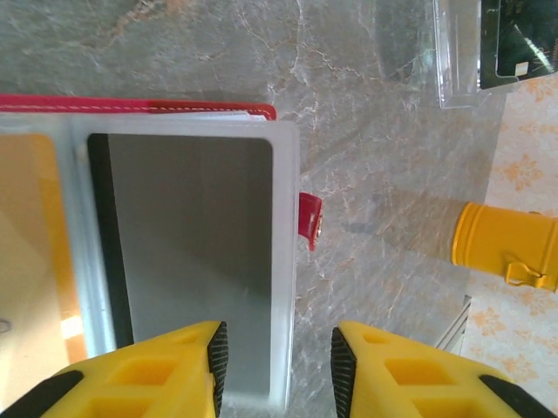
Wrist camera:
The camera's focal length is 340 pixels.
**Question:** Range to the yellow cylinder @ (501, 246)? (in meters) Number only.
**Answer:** 0.422

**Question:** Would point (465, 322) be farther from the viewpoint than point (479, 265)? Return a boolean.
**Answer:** true

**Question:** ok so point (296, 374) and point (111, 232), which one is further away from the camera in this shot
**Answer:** point (296, 374)

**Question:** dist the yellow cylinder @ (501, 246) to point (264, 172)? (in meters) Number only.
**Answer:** 0.444

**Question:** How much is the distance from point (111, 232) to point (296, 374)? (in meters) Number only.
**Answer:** 0.170

